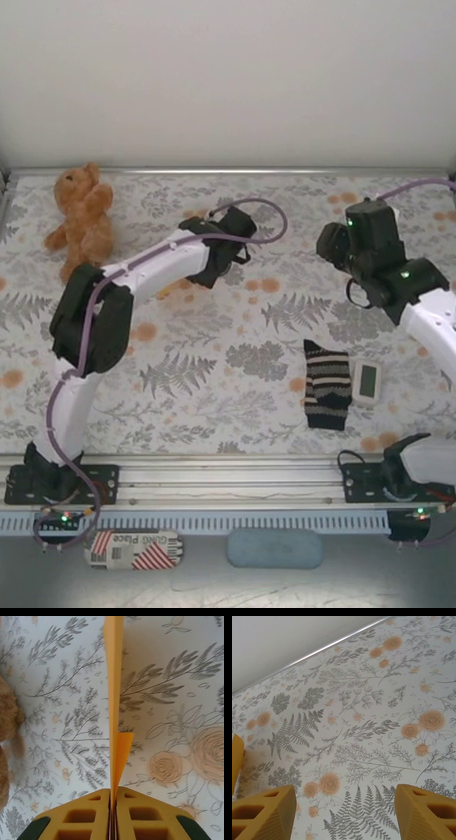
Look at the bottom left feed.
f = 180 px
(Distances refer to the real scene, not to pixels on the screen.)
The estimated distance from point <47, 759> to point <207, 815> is 184 millimeters.
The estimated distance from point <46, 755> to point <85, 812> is 181 millimeters.
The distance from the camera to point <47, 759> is 235 millimeters.
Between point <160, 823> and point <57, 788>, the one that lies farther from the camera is point <57, 788>.
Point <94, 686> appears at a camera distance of 187 millimeters.
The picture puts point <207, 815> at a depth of 136 millimeters.
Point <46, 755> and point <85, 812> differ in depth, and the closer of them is point <85, 812>.
